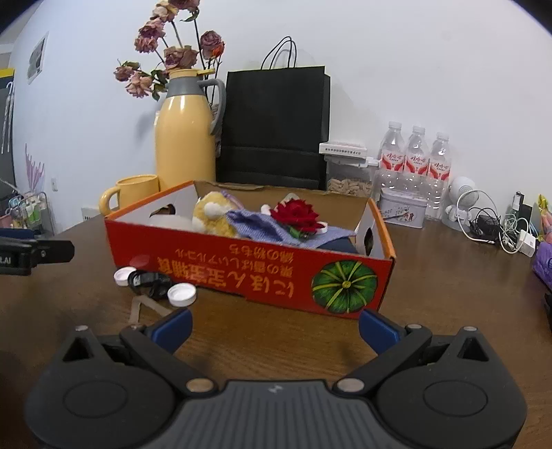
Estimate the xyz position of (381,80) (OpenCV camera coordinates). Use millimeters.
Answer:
(264, -423, 502)

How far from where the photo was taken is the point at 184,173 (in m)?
0.50

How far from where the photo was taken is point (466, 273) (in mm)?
327

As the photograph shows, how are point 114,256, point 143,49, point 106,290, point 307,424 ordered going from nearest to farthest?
point 307,424
point 106,290
point 114,256
point 143,49

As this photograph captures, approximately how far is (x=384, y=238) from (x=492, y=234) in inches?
18.64

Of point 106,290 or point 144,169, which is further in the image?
point 144,169

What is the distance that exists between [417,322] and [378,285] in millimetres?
75

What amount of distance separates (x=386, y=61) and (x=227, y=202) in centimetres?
56.7

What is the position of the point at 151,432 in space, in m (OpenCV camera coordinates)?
(-0.025, 0.036, 0.037)

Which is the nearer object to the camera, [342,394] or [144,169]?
[342,394]

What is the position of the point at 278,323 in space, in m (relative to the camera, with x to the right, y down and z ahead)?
(0.002, 0.069, 0.232)

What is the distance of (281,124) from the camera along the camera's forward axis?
533 mm

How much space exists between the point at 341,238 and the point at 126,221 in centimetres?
27.8

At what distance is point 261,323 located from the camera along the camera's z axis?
23.1 cm

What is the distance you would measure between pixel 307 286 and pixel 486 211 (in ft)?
1.98

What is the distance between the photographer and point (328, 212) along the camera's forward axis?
425 millimetres

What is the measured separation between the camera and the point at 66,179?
1.06 meters

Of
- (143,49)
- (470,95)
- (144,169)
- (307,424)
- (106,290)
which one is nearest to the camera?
(307,424)

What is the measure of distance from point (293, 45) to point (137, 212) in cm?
58.6

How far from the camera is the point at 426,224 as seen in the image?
0.53 meters

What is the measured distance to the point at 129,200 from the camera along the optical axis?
453 millimetres

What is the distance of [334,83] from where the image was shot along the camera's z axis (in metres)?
0.55
